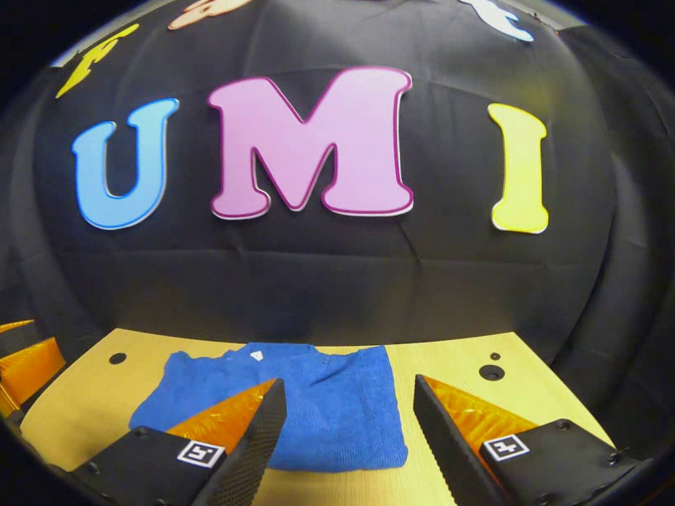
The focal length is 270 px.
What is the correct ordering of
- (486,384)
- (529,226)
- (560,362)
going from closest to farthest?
(486,384) < (529,226) < (560,362)

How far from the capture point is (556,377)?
13.18 inches

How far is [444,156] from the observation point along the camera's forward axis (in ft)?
1.35

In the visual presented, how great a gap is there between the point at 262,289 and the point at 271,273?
4.4cm

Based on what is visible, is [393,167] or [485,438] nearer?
[485,438]

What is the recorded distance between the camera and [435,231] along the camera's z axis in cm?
45.4

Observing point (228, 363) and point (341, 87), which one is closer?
point (341, 87)

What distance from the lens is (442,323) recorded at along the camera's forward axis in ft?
1.73

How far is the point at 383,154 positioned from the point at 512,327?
543mm

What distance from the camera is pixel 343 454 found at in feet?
0.80

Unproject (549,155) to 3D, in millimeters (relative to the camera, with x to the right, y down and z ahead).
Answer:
(452, -257, 403)

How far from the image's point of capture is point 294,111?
394mm

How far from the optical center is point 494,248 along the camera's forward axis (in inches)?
18.19

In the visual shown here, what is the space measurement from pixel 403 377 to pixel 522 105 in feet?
2.25

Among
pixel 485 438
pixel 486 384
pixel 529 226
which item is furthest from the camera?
pixel 529 226

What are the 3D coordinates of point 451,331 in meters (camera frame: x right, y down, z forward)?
(0.257, 0.196, 0.535)

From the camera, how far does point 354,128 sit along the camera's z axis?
15.76 inches

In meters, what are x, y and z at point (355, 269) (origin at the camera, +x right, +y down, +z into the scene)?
(0.033, 0.033, 0.485)

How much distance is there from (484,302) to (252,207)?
51.7 cm

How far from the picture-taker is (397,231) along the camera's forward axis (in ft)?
1.50

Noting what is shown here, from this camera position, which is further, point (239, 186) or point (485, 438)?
point (239, 186)

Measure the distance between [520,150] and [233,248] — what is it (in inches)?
23.98

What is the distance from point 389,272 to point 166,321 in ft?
1.80
